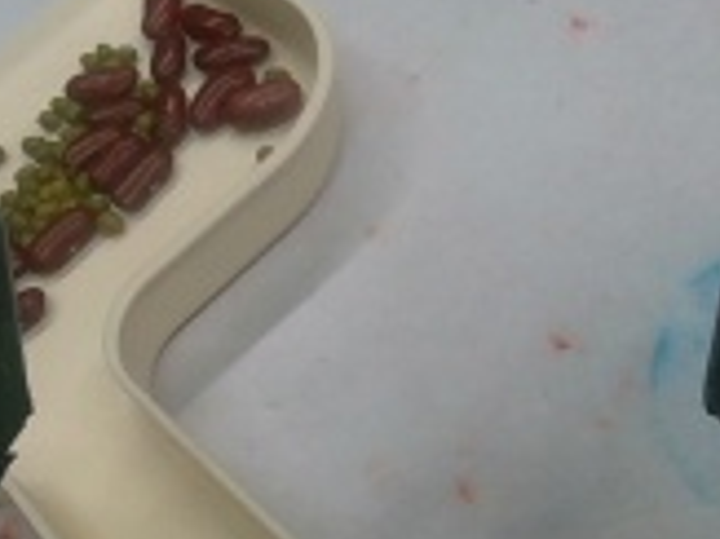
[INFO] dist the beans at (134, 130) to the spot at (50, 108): 0.024 metres
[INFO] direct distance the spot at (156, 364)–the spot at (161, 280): 0.018 metres
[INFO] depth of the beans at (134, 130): 0.201 metres
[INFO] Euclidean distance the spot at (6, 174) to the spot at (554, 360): 0.124 metres
